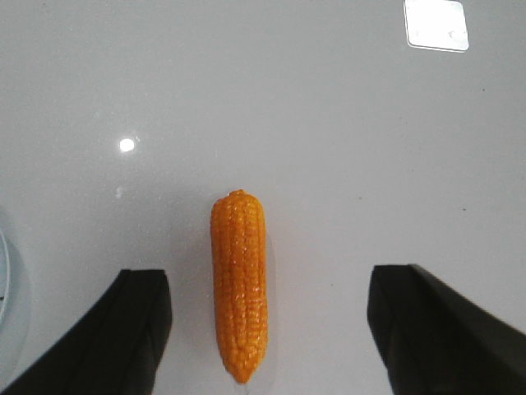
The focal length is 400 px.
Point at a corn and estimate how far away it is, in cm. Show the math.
Pixel: (238, 217)
Endpoints: (213, 287), (265, 286)
Size in the image = sqrt((265 - 213)^2 + (287 - 286)^2) = 52 px
Real size ≈ 3.8 cm
Depth = focal length * real size / size in the image = 400 * 3.8 / 52 = 29.2 cm
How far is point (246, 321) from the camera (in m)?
0.283
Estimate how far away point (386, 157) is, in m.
0.390
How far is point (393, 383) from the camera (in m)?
0.096
